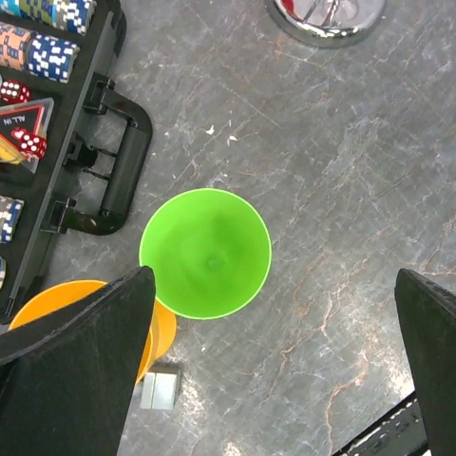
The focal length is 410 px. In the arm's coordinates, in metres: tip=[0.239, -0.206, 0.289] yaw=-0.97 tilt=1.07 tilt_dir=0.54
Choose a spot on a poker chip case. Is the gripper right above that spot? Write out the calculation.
Poker chip case: at (84, 97)
Where the gripper would land: (250, 298)
Offset right in the picture ≈ -0.157 m
Offset up in the picture ≈ 0.183 m
Picture right, in the arm's axes = (cos(yaw), sin(yaw)) = (cos(-0.97), sin(-0.97)) = (0.565, -0.825)
Picture up, in the arm's axes = (-sin(yaw), cos(yaw)) = (0.825, 0.565)
Move = offset right * picture right + offset up * picture up = -0.157 * (0.565, -0.825) + 0.183 * (0.825, 0.565) = (0.062, 0.233) m
New position = tip + move = (0.239, -0.206) + (0.062, 0.233) = (0.301, 0.027) m
Length of the move = sqrt(0.062^2 + 0.233^2) = 0.241 m
Lined up (within 0.02 m)? 0.241 >= 0.02, so no
